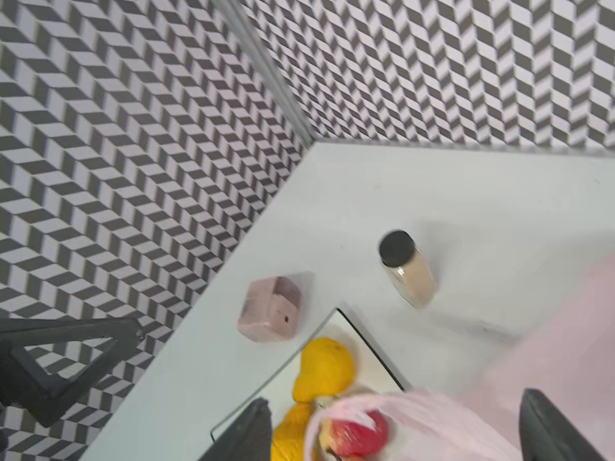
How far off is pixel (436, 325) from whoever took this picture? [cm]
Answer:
The estimated depth of pixel (436, 325) from the camera is 40.6 centimetres.
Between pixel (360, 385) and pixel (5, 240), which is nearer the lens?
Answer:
Measured from the camera, the closer of pixel (5, 240) and pixel (360, 385) is pixel (360, 385).
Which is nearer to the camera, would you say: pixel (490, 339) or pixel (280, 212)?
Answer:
Of the two, pixel (490, 339) and pixel (280, 212), the one nearest the camera is pixel (490, 339).
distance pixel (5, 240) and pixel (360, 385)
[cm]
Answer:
As the crow flies, pixel (5, 240) to pixel (360, 385) is 51.8 centimetres.
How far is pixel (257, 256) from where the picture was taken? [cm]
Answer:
The range from the camera to pixel (257, 256) is 67.0 centimetres.
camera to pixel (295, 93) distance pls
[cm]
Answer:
From the lens, pixel (295, 93) is about 71.6 centimetres away.
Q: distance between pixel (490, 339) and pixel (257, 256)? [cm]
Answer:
The real-world distance between pixel (490, 339) and pixel (257, 256) is approximately 43.2 centimetres.
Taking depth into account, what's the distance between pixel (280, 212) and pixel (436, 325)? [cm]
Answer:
The actual distance between pixel (280, 212) and pixel (436, 325) is close to 39.1 centimetres.
